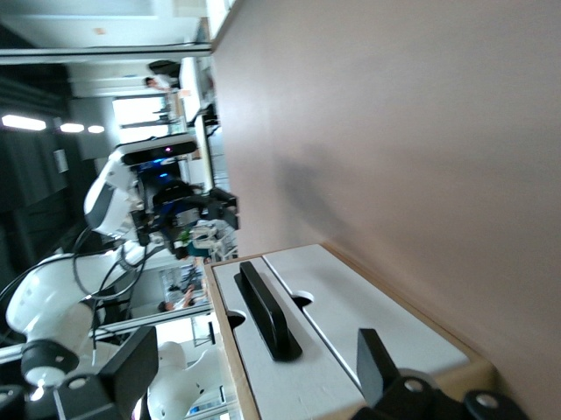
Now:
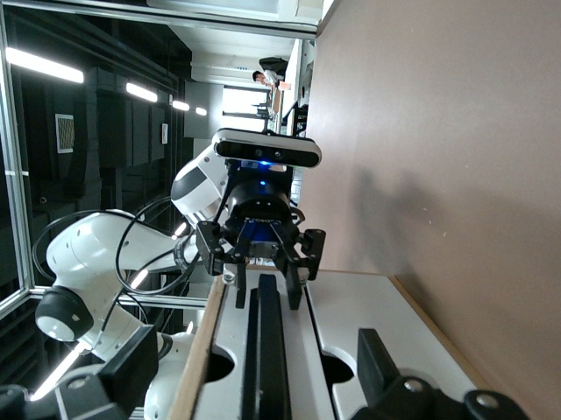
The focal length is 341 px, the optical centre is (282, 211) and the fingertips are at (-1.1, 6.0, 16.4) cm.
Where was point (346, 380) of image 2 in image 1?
[309, 303]
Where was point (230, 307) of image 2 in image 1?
[226, 290]
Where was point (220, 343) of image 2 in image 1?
[231, 309]
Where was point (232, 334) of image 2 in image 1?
[236, 302]
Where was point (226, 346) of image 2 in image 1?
[235, 309]
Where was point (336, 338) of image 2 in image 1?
[298, 284]
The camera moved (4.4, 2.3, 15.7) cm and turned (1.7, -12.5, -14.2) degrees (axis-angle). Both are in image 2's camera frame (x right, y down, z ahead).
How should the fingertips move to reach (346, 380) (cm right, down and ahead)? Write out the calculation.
Match in image 1: (309, 303)
Lens distortion: small
Without the rotation = (309, 303) rotated by (-1.7, 12.5, 14.2) degrees = (360, 331)
Shift in y = 331 - 380 = -49 px
Pixels from centre = 331 - 211 = 120 px
Depth = (focal length * move down - pixels from centre * move ahead) / shift = (341 * 2.3 - 120 * 15.7) / (-49) = (784.3 - 1884) / (-49) = -1099.7 / (-49) = 22.4 cm
Right of the camera = (x - centre x) * depth / focal length = (346 - 282) * 22.4 / 341 = 4.2 cm
Down from the camera = (y - centre y) * depth / focal length = (380 - 211) * 22.4 / 341 = 11.1 cm
Offset = (right, down, depth) - fingertips = (4.2, 11.1, 22.4) - (-1.1, 6.0, 16.4) = (5.3, 5.1, 6.0) cm
Between the fingers? no
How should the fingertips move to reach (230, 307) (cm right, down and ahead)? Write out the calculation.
Match in image 1: (226, 290)
Lens distortion: small
Without the rotation = (226, 290) rotated by (-1.7, 12.5, 14.2) degrees = (281, 292)
Shift in x = 281 - 230 = 51 px
Pixels from centre = 281 - 282 = -1 px
Depth = (focal length * move right - pixels from centre * move ahead) / shift = (341 * 4.4 - (-1) * 15.7) / 51 = (1500.4 - (-15.7)) / 51 = 1516.1 / 51 = 29.7 cm
Right of the camera = (x - centre x) * depth / focal length = (230 - 282) * 29.7 / 341 = -4.5 cm
Down from the camera = (y - centre y) * depth / focal length = (307 - 211) * 29.7 / 341 = 8.4 cm
Offset = (right, down, depth) - fingertips = (-4.5, 8.4, 29.7) - (-1.1, 6.0, 16.4) = (-3.4, 2.4, 13.3) cm
Between the fingers? no
